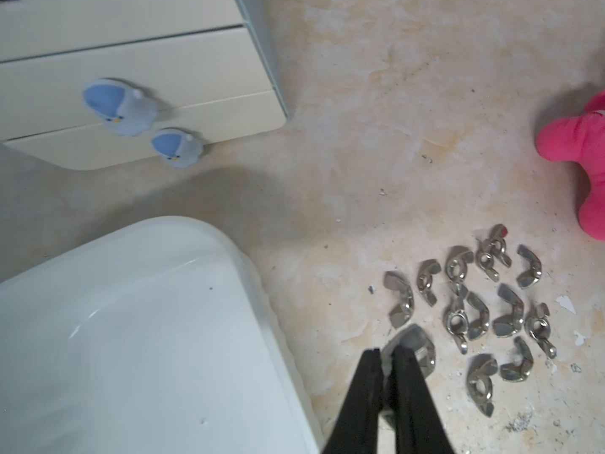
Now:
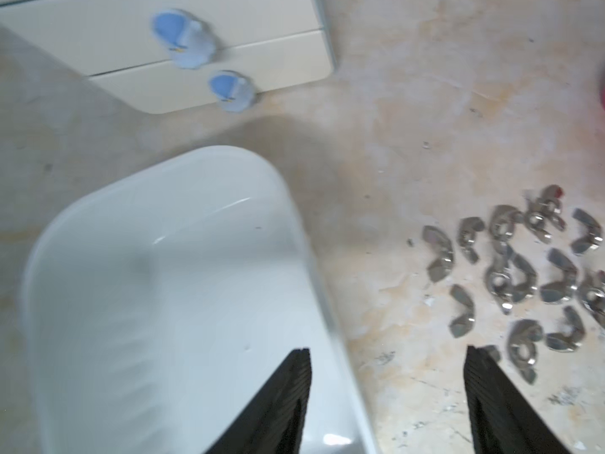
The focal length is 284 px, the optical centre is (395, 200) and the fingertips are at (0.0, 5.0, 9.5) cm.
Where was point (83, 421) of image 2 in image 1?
out of view
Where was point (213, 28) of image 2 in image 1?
[156, 92]
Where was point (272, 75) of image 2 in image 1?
[223, 128]
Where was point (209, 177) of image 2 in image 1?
[149, 247]
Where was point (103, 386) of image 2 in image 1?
out of view
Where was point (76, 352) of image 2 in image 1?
out of view
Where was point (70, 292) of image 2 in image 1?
out of view
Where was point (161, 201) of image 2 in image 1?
[96, 275]
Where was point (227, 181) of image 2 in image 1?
[173, 245]
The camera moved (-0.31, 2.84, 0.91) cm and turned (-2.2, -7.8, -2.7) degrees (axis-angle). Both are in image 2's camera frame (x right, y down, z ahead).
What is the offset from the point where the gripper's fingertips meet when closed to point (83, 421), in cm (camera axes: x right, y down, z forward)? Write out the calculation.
Same point in image 1: out of view, so can't triangulate
Depth ≈ 16.8 cm
Right of the camera ≈ -18.6 cm
Down from the camera ≈ 12.3 cm
Offset = (right, down, depth) - fingertips = (-18.6, 12.3, 16.8) - (0.0, 5.0, 9.5) = (-18.6, 7.3, 7.3) cm
Between the fingers? no
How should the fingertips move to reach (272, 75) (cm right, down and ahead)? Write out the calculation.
Same point in image 1: (223, 128)
Lens distortion: small, but non-square pixels can throw off triangulation
Depth ≈ 23.6 cm
Right of the camera ≈ -10.2 cm
Down from the camera ≈ -9.8 cm
Offset = (right, down, depth) - fingertips = (-10.2, -9.8, 23.6) - (0.0, 5.0, 9.5) = (-10.2, -14.8, 14.1) cm
Between the fingers? no
